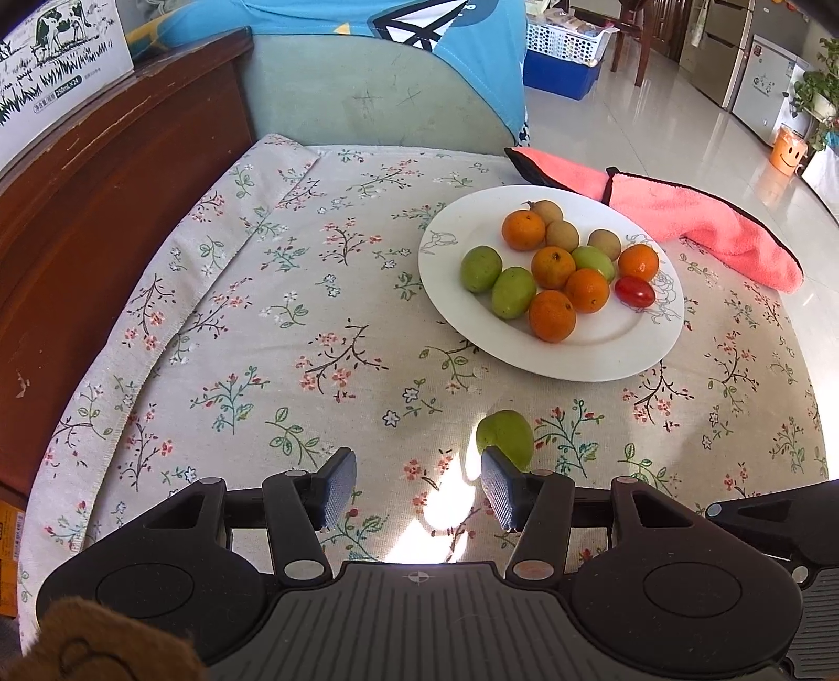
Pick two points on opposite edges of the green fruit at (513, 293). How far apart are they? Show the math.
Physical span ≈ 2.5 cm
Endpoints: (494, 283), (529, 302)
Span in pixels = √((529 − 494)² + (302 − 283)²) = 40 px
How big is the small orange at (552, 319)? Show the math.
Physical span ≈ 3.1 cm
Endpoints: (538, 293), (563, 339)
Span in pixels = √((563 − 538)² + (339 − 293)²) = 52 px
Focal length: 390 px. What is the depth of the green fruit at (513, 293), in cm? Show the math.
Distance = focal length × physical span / span in pixels = 390 × 2.5 / 40 = 24.4 cm
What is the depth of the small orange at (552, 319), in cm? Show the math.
Distance = focal length × physical span / span in pixels = 390 × 3.1 / 52 = 23.2 cm
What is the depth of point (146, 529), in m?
0.063
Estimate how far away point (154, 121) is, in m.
0.220
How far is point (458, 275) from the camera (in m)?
0.268
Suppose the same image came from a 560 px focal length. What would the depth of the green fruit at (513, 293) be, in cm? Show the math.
Distance = focal length × physical span / span in pixels = 560 × 2.5 / 40 = 35.0 cm
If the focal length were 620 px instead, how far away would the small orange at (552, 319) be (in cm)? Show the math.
Distance = focal length × physical span / span in pixels = 620 × 3.1 / 52 = 37.0 cm
